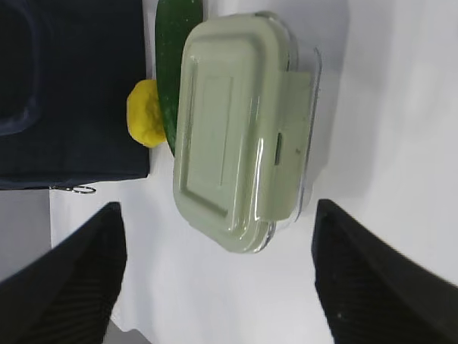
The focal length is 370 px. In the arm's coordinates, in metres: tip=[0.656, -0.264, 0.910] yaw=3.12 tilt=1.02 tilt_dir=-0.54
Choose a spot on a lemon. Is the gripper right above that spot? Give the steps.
Lemon: at (145, 118)
Going straight down, the gripper lands at: (417, 194)
Offset right in the image ≈ -0.243 m
Offset up in the image ≈ 0.057 m
Image right, in the arm's axes = (cos(yaw), sin(yaw)) = (cos(3.12), sin(3.12)) = (-1.000, 0.022)
Image up, in the arm's axes = (-sin(yaw), cos(yaw)) = (-0.022, -1.000)
Move = offset right × image right + offset up × image up = -0.243 × (-1.000, 0.022) + 0.057 × (-0.022, -1.000) = (0.242, -0.062) m
Goal = tip + move = (0.656, -0.264) + (0.242, -0.062) = (0.898, -0.326) m
Length of the move = √(0.242² + (-0.062)²) = 0.250 m
Lined up (within 0.02 m)? 0.250 ≥ 0.02, so no
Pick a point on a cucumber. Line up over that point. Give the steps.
Cucumber: at (180, 4)
Going straight down, the gripper lands at: (417, 194)
Offset right in the image ≈ -0.185 m
Offset up in the image ≈ 0.153 m
Image right, in the arm's axes = (cos(yaw), sin(yaw)) = (cos(3.12), sin(3.12)) = (-1.000, 0.022)
Image up, in the arm's axes = (-sin(yaw), cos(yaw)) = (-0.022, -1.000)
Move = offset right × image right + offset up × image up = -0.185 × (-1.000, 0.022) + 0.153 × (-0.022, -1.000) = (0.182, -0.157) m
Goal = tip + move = (0.656, -0.264) + (0.182, -0.157) = (0.838, -0.421) m
Length of the move = √(0.182² + (-0.157)²) = 0.240 m
Lined up to begin with (within 0.02 m)? 0.240 ≥ 0.02, so no
